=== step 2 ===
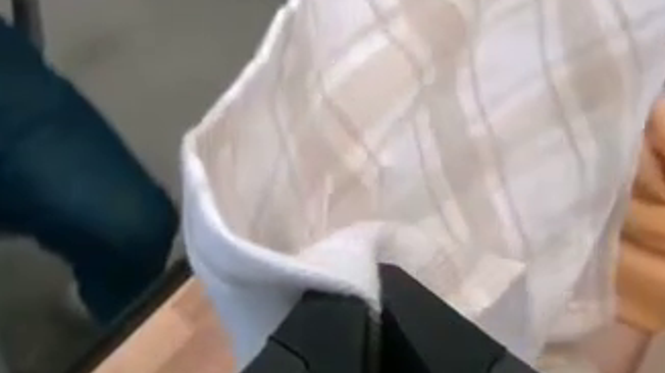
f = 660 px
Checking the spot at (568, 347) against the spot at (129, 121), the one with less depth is the spot at (568, 347).
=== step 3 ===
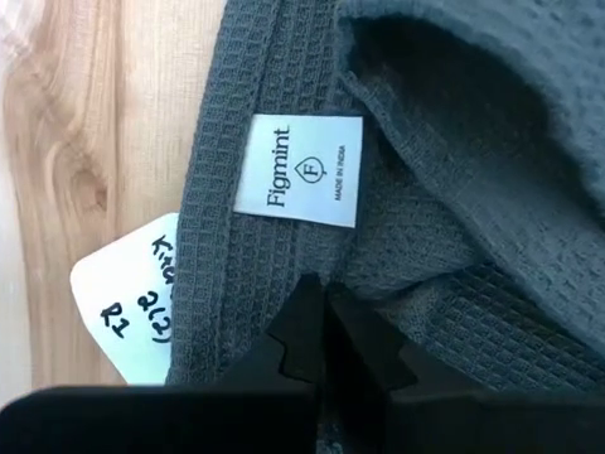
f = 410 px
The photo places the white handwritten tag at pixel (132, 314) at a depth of 108mm.
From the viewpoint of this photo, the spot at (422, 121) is 104mm away.
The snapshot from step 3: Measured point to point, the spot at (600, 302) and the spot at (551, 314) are 11mm apart.
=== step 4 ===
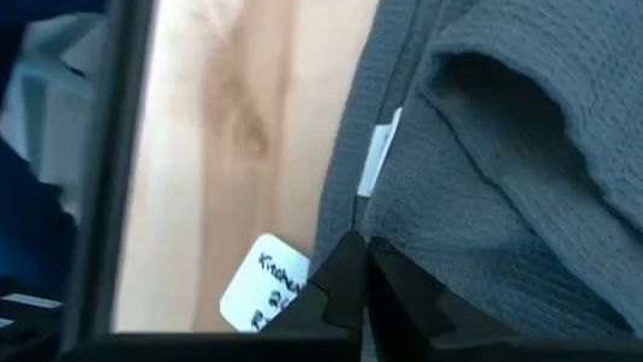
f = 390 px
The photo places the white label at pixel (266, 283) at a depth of 143mm.
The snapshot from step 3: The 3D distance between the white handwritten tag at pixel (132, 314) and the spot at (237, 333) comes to 29mm.
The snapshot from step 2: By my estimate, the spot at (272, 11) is 2040mm from the camera.
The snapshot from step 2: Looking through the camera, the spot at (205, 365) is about 502mm away.
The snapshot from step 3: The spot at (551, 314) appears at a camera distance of 101mm.
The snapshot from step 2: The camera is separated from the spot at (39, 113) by 857mm.
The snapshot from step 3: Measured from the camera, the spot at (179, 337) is 105mm away.
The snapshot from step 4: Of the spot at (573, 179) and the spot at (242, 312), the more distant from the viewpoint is the spot at (242, 312).
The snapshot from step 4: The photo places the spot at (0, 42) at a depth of 553mm.
